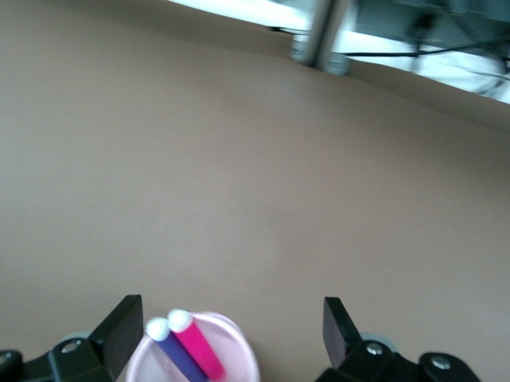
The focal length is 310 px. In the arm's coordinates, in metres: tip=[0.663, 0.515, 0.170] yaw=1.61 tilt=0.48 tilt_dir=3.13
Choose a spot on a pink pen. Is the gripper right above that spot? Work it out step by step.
Pink pen: at (183, 326)
Spot straight below the gripper: (241, 306)
Offset right in the picture ≈ -0.039 m
Offset up in the picture ≈ -0.013 m
Picture right, in the arm's axes = (cos(yaw), sin(yaw)) = (cos(1.61), sin(1.61)) = (-0.039, 0.999)
Picture up, in the arm's axes = (-sin(yaw), cos(yaw)) = (-0.999, -0.039)
Move = offset right × picture right + offset up × picture up = -0.039 × (-0.039, 0.999) + (-0.013) × (-0.999, -0.039) = (0.015, -0.038) m
New position = tip + move = (0.663, 0.515) + (0.015, -0.038) = (0.678, 0.477) m
Distance to move = √(0.015² + (-0.038)²) = 0.041 m
Lined up (within 0.02 m)? 0.041 ≥ 0.02, so no
